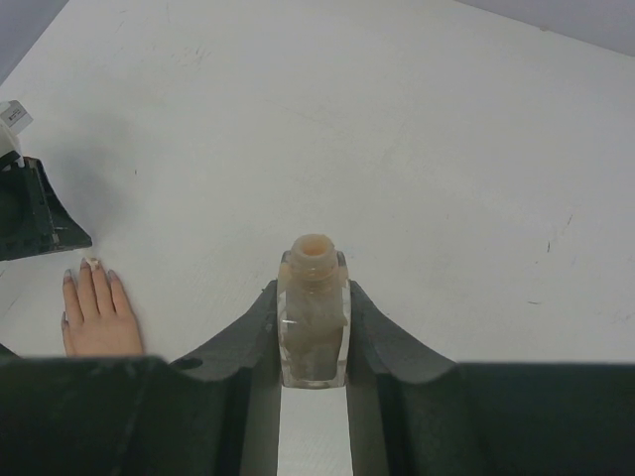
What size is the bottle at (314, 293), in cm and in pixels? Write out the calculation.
Real span ≈ 4.5 cm
Opposite edges: (314, 234), (314, 388)
Span in pixels = 388 − 234 = 154 px
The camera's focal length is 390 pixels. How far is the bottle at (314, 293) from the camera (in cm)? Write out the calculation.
Depth = focal length × real span ÷ span in pixels = 390 × 4.5 ÷ 154 = 11.4 cm
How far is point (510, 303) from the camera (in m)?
0.43
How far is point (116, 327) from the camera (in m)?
0.44
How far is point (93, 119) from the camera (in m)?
0.56
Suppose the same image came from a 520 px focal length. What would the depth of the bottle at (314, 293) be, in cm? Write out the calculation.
Depth = focal length × real span ÷ span in pixels = 520 × 4.5 ÷ 154 = 15.2 cm
